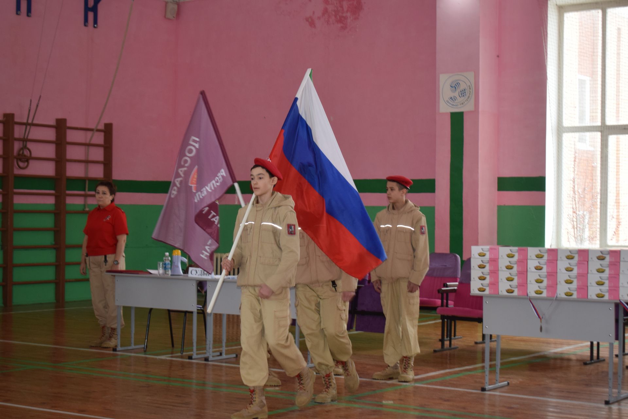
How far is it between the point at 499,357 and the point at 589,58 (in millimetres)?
5915

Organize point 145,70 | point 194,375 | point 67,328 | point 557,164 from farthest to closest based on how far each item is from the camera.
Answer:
point 145,70
point 557,164
point 67,328
point 194,375

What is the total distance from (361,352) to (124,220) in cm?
260

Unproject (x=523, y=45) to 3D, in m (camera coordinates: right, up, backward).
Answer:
(2.81, 2.21, -10.36)

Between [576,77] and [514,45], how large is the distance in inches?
36.6

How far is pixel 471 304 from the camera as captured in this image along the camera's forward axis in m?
7.41

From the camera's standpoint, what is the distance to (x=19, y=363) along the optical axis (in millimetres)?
6426

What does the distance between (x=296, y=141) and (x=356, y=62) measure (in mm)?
6269

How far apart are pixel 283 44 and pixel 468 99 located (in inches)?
135

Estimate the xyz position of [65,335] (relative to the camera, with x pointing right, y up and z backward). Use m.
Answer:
(-2.64, -1.33, -8.16)

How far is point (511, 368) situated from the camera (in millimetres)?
6539

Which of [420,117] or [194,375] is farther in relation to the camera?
[420,117]

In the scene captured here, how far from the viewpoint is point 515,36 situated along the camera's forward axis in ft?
34.2

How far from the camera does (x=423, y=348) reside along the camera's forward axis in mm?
7617

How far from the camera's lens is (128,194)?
12523 mm

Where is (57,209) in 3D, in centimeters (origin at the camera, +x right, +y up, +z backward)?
(-384, 1, -1152)

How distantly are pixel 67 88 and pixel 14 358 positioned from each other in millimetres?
6043

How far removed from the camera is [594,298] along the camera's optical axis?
5098 millimetres

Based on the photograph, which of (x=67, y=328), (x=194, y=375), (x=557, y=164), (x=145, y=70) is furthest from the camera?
(x=145, y=70)

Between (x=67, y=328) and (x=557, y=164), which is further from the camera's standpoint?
(x=557, y=164)

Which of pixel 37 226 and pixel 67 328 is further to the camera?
pixel 37 226

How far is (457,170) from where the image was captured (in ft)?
34.1

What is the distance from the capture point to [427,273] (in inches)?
345
